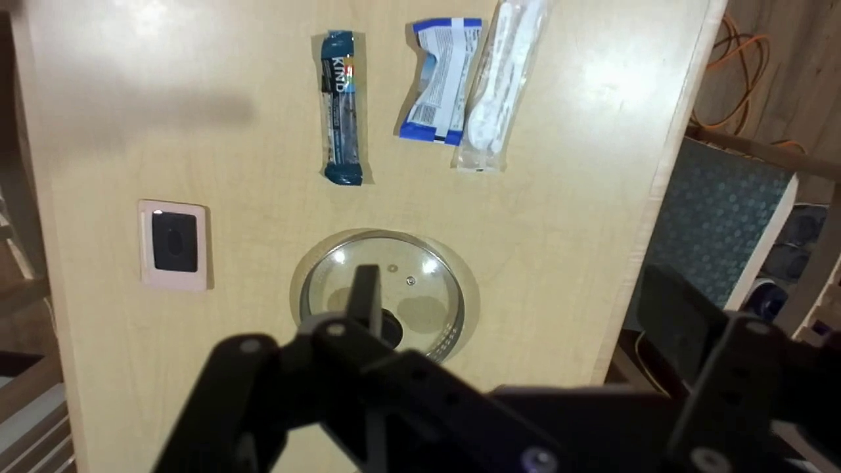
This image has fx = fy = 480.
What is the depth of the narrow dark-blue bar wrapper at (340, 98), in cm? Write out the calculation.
True span ≈ 16.4 cm
Edges: (337, 30), (344, 185)
Span in the image = √((344 - 337)² + (185 - 30)²) = 155 px
Distance from the camera = focal length · true span / span in the image = 480 · 16.4 / 155 = 50.8 cm
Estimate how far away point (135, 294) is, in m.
0.626
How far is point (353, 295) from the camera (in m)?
0.134
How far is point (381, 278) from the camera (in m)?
0.619
